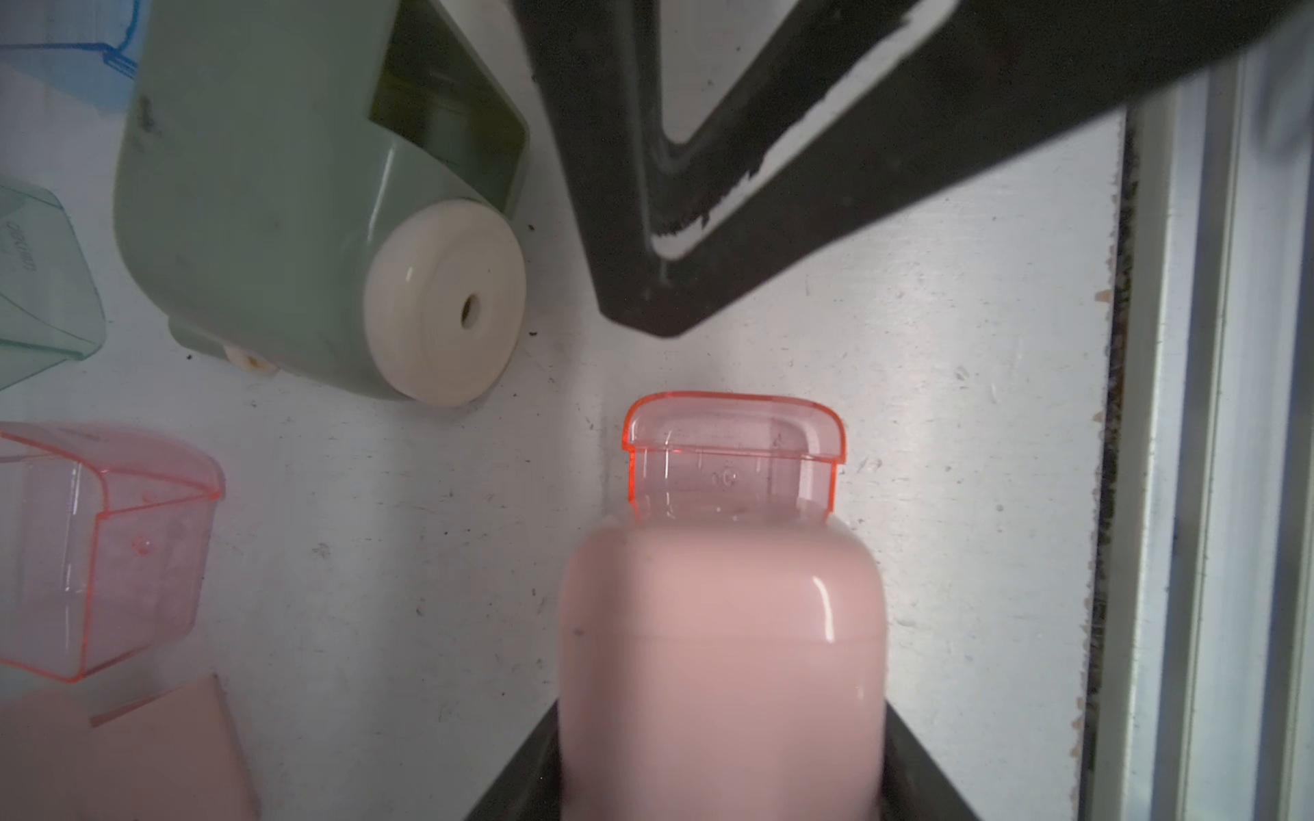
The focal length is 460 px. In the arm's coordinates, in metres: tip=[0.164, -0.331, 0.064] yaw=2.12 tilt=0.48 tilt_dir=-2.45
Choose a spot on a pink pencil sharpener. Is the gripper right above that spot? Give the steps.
Pink pencil sharpener: pixel (723, 640)
Where the gripper would land: (698, 701)
Offset right in the image ~ 0.006 m
Offset up in the image ~ 0.022 m
Image right, in the arm's axes = (cos(yaw), sin(yaw)) = (cos(2.12), sin(2.12)) = (-0.522, 0.853)
Image up, in the arm's axes = (-sin(yaw), cos(yaw)) = (-0.853, -0.522)
Move = offset right * image right + offset up * image up = 0.006 * (-0.522, 0.853) + 0.022 * (-0.853, -0.522) = (-0.022, -0.006) m
New position = tip + move = (0.164, -0.331) + (-0.022, -0.006) = (0.142, -0.337) m
Distance to move = sqrt((-0.022)**2 + (-0.006)**2) = 0.023 m
Lined up (within 0.02 m)? 0.023 >= 0.02, so no
